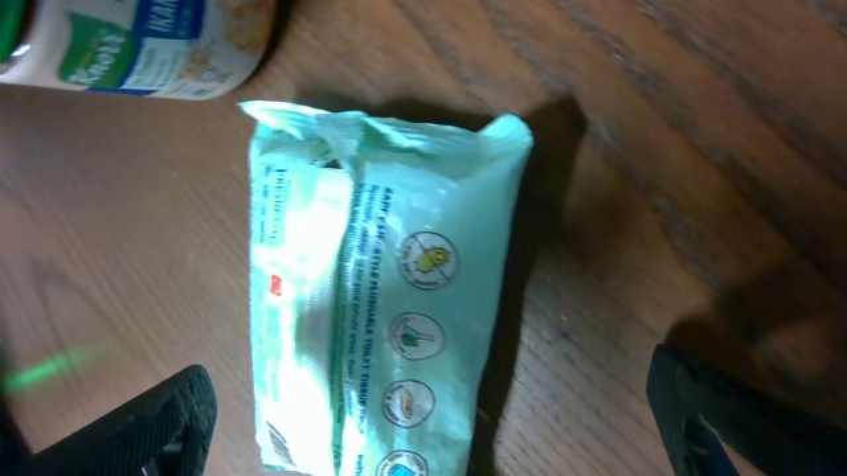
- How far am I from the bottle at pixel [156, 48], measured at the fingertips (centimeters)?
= 10.5
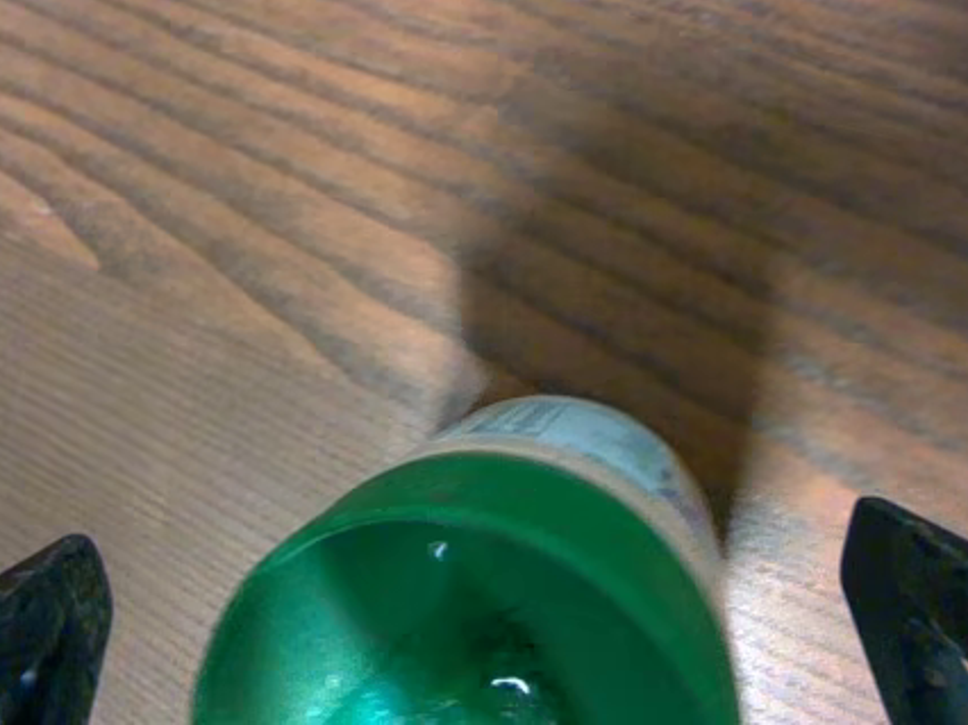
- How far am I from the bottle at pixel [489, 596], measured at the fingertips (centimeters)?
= 1.7
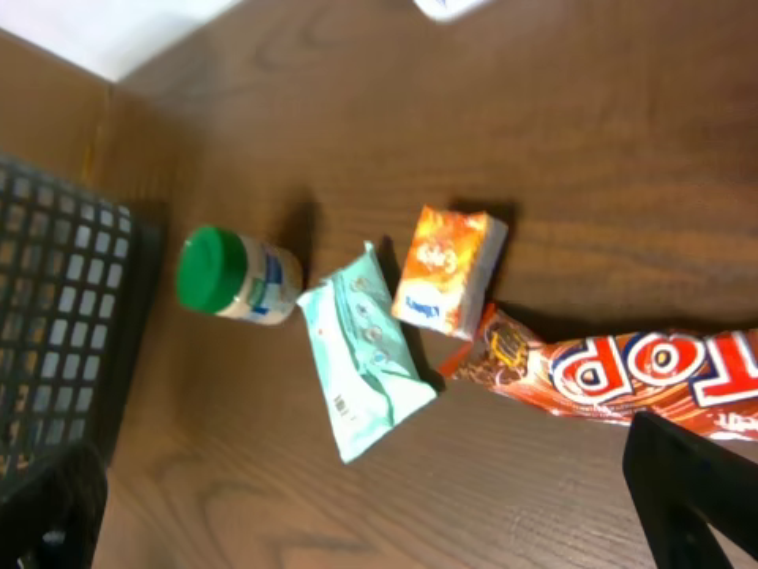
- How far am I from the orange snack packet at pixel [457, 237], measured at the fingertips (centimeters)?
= 21.5
